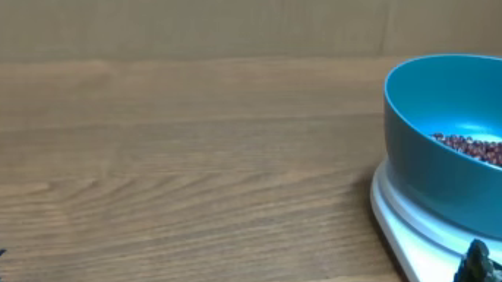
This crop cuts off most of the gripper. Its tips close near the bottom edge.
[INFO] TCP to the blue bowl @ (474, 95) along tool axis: 286 mm
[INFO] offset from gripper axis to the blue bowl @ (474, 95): right by 198 mm, down by 89 mm
